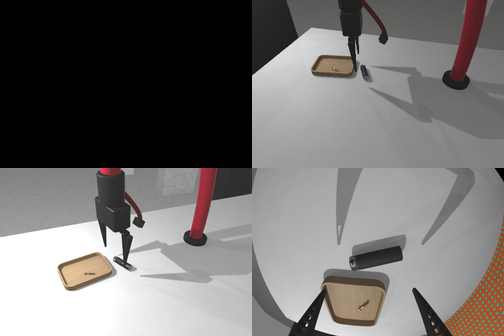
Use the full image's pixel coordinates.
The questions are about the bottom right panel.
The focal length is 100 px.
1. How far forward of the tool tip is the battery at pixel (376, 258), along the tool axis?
3.0 centimeters.
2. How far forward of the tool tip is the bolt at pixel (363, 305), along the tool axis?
3.8 centimeters.
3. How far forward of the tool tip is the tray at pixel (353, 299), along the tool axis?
4.4 centimeters.
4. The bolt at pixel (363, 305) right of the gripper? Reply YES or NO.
NO.
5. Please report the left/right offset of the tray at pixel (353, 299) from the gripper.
3.0 centimeters to the left.
